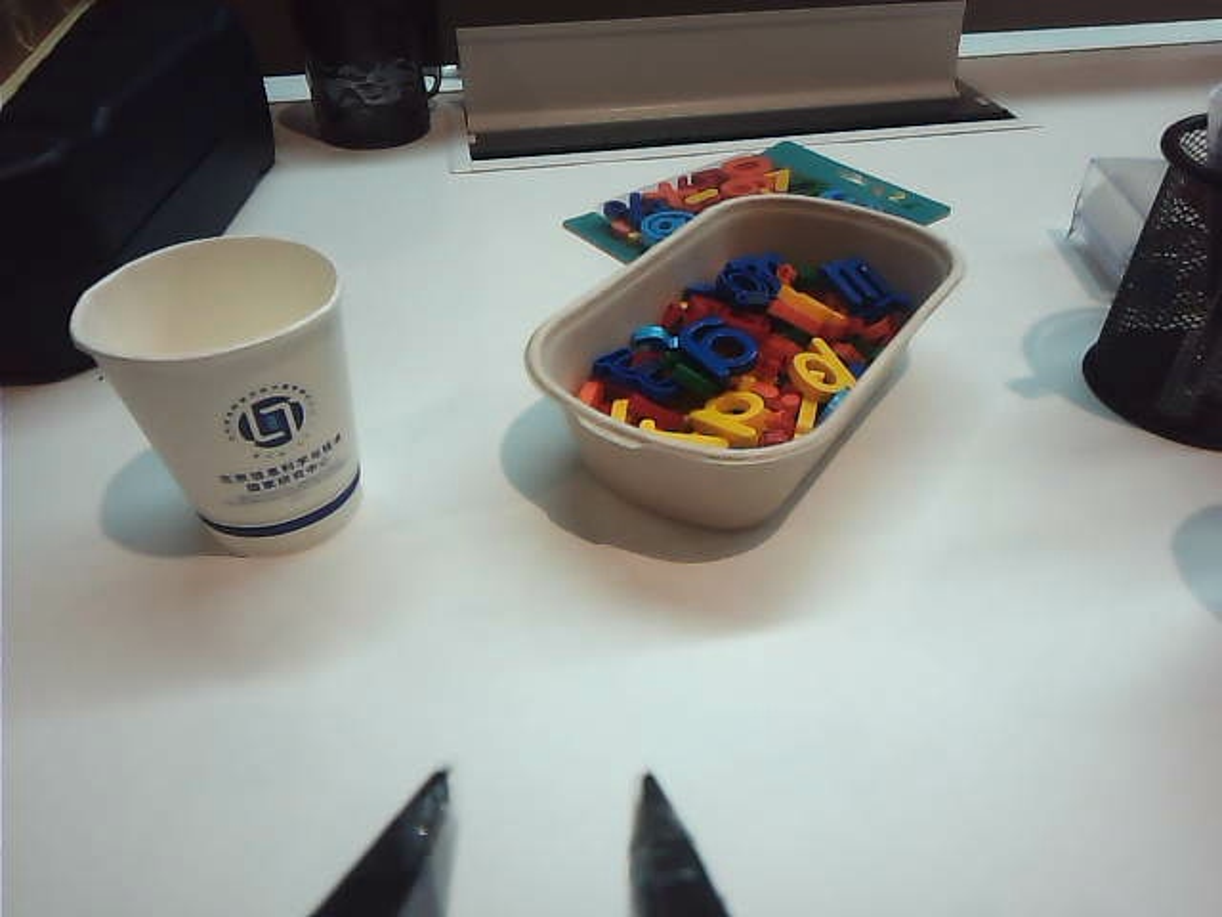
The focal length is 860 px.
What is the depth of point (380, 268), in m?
0.45
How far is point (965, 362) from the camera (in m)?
0.38
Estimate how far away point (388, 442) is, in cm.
33.8
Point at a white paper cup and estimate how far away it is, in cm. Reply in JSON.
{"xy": [260, 300], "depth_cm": 28.9}
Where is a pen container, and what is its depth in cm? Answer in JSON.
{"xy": [1152, 367], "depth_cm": 33.5}
